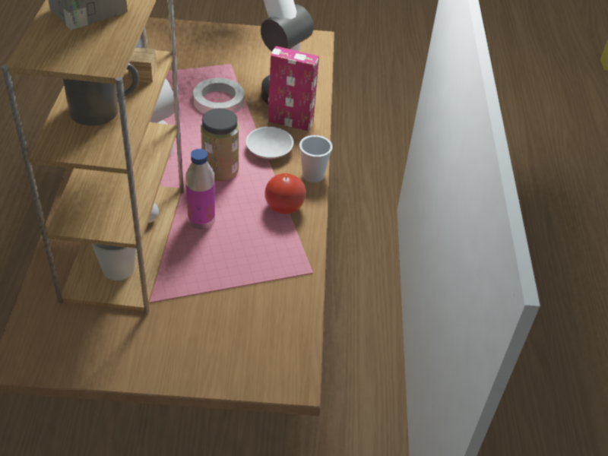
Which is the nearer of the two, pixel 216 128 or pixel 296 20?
pixel 216 128

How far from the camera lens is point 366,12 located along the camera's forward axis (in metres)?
3.336

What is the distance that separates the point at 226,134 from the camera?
5.151 ft

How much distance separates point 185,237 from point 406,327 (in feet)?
2.652

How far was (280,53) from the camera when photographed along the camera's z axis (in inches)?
66.32

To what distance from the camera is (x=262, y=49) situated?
2.002 metres

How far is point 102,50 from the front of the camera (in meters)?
1.107

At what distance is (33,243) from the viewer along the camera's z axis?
2336mm

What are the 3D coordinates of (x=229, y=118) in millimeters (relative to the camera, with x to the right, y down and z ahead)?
(-144, -213, 1582)

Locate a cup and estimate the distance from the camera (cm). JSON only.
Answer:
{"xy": [315, 157], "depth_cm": 161.2}

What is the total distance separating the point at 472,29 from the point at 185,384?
0.857 metres

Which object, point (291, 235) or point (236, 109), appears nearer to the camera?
point (291, 235)

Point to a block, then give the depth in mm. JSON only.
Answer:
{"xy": [144, 64], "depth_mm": 1303}

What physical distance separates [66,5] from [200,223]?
537mm

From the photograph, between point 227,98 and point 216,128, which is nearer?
point 216,128

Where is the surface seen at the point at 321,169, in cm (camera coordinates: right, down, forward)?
(3.6, -11.7, 164.7)

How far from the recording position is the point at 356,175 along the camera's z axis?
2629 millimetres

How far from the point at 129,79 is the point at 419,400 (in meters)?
0.985

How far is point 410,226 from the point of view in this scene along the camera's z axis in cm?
220.1
